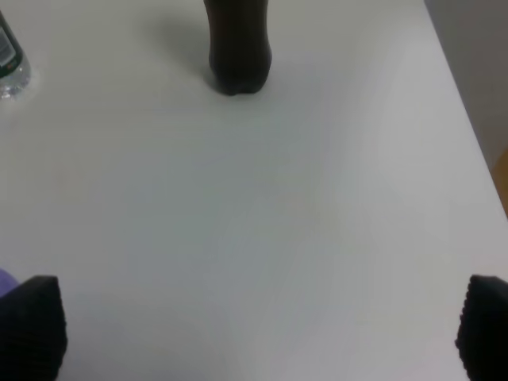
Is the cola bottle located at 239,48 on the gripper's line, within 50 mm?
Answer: yes
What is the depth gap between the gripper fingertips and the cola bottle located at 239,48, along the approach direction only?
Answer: 36.6 cm
